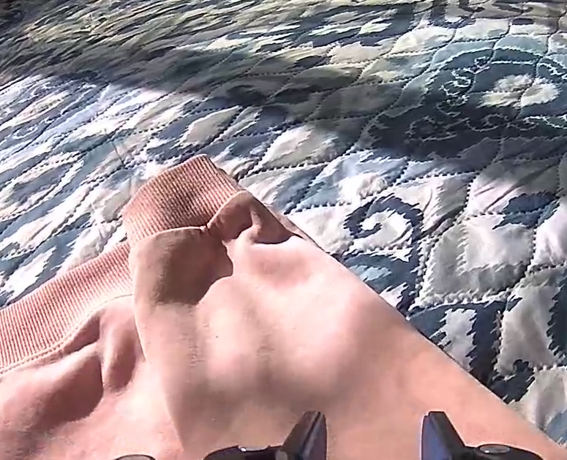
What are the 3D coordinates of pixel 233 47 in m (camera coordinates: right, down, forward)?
(-0.051, -0.173, 0.496)

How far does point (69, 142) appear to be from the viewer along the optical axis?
397 millimetres

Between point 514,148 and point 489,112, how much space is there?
0.049 meters

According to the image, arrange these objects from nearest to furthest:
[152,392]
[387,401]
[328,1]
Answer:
[387,401]
[152,392]
[328,1]

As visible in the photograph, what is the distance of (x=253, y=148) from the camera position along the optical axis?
34.7 cm

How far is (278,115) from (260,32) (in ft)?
0.609

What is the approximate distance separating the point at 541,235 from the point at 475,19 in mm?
324

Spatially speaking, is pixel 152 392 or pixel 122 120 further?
pixel 122 120

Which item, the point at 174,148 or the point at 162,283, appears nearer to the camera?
the point at 162,283

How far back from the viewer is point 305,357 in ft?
0.659

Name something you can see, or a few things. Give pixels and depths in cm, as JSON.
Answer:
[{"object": "ribbed cuff", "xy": [178, 197], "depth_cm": 27.8}, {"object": "blue-and-white patterned quilt", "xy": [518, 133], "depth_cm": 33.1}, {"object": "pink sweatshirt", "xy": [254, 338], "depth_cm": 21.3}]

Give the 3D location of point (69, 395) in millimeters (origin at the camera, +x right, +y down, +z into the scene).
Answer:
(-94, 67, 214)

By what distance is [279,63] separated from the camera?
0.446 m

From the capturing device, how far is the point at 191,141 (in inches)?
14.34

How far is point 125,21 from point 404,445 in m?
0.651

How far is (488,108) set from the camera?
0.358 metres

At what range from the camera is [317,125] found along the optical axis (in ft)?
1.188

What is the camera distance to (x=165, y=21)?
62.0 cm
